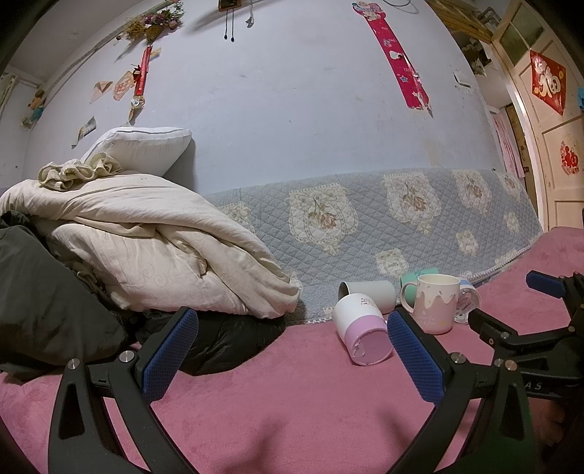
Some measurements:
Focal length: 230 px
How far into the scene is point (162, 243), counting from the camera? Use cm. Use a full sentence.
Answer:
The range from the camera to point (162, 243) is 32.3 centimetres.
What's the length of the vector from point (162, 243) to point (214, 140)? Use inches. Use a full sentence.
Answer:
As the crow flies, point (162, 243) to point (214, 140) is 20.8 inches.
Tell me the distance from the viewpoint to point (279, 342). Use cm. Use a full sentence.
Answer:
The camera is separated from point (279, 342) by 36.0 centimetres.
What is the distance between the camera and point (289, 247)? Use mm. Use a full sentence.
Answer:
Point (289, 247) has a depth from the camera of 601 millimetres.
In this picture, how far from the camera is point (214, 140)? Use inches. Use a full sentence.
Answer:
The camera is separated from point (214, 140) by 27.6 inches.
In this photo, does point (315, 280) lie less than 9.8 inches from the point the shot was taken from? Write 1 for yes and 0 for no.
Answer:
0
